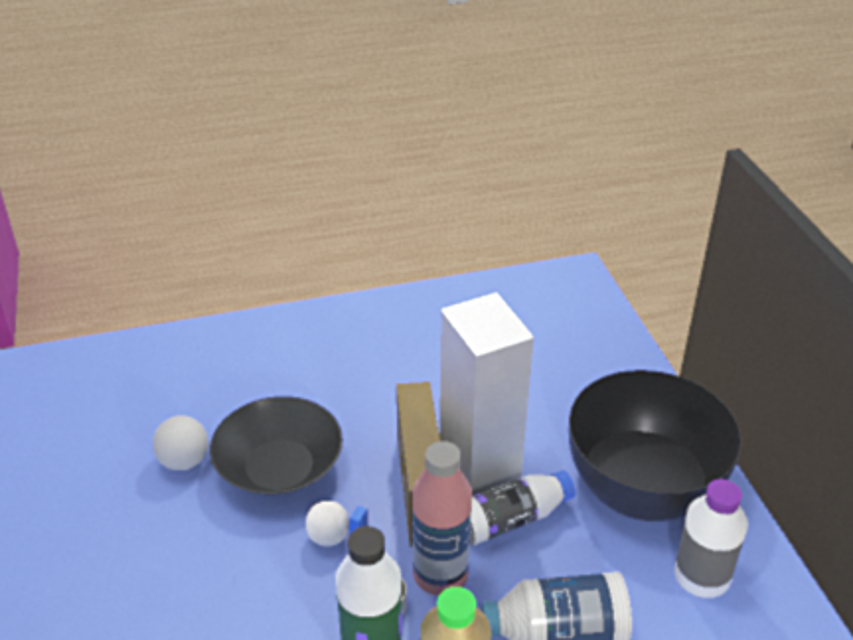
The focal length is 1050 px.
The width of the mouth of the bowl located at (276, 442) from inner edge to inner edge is 13.2 cm.
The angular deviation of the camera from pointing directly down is 50°.
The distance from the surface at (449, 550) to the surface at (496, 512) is 8.6 cm.
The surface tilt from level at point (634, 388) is 80°.
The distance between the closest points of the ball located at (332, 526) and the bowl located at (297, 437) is 2.4 cm.
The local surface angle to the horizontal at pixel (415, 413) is 0°.
